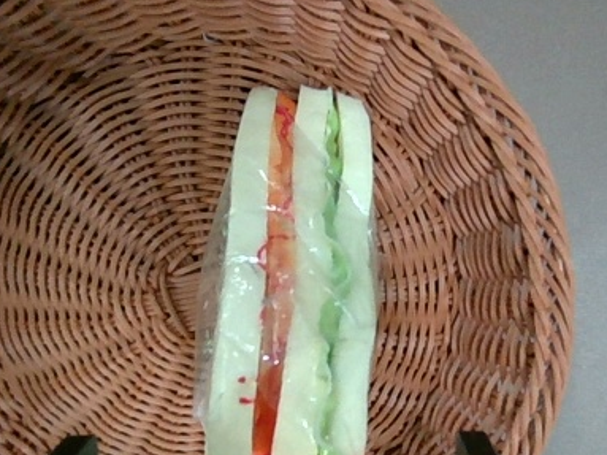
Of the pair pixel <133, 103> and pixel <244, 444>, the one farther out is pixel <133, 103>.
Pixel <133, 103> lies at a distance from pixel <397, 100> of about 0.109 meters.
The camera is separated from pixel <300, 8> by 0.232 meters.
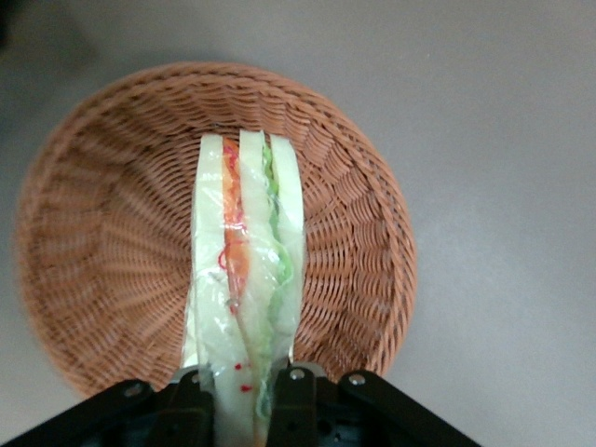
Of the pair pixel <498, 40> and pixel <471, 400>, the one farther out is pixel <471, 400>.
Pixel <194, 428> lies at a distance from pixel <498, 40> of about 0.321 meters.
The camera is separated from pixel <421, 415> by 0.095 meters.
